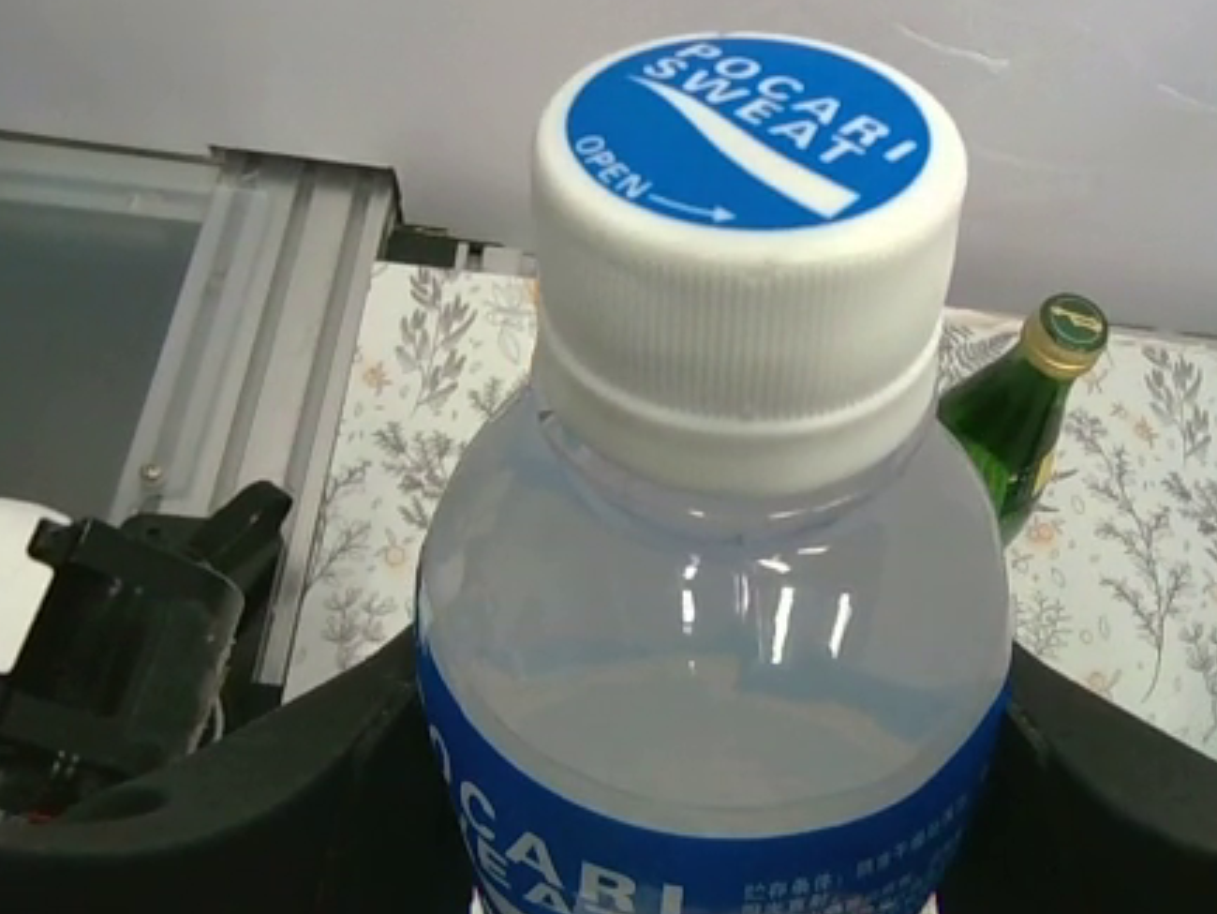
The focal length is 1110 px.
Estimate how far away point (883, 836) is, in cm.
9.1
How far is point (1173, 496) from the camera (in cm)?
58.2
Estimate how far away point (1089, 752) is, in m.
0.086
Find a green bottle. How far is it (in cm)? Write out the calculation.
Position in the image: (1004, 414)
Edge pixels: (962, 384), (1060, 426)
Span in pixels = √((1060 - 962)² + (426 - 384)²) = 107 px
Physical span ≈ 4.1 cm
Distance = focal length · physical span / span in pixels = 1110 · 4.1 / 107 = 42.5 cm
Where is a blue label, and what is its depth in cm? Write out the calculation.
Position in the image: (729, 133)
Edge pixels: (569, 133), (928, 133)
Span in pixels = 928 - 569 = 359 px
Physical span ≈ 2.4 cm
Distance = focal length · physical span / span in pixels = 1110 · 2.4 / 359 = 7.4 cm
